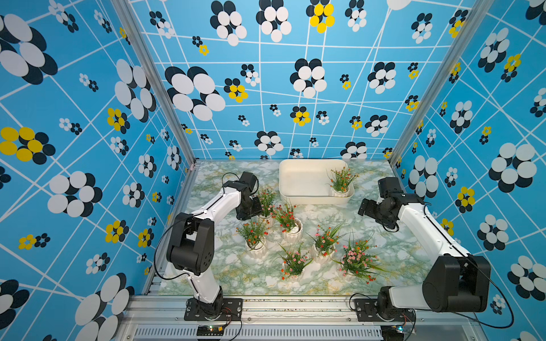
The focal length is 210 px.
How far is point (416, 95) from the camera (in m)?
0.961
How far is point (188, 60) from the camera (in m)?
0.851
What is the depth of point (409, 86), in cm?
92.5
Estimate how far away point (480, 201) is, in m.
0.733
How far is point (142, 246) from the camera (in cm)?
84.1
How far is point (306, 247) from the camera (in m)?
0.904
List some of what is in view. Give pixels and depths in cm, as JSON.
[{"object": "orange potted gypsophila", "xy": [340, 180], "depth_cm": 99.7}, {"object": "pink potted gypsophila front", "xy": [294, 261], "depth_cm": 73.6}, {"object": "pink potted gypsophila", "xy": [324, 248], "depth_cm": 78.3}, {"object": "white plastic storage box", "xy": [307, 182], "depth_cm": 116.7}, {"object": "pink potted gypsophila large", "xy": [358, 260], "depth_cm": 71.4}, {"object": "aluminium front rail frame", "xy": [264, 318], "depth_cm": 74.5}]
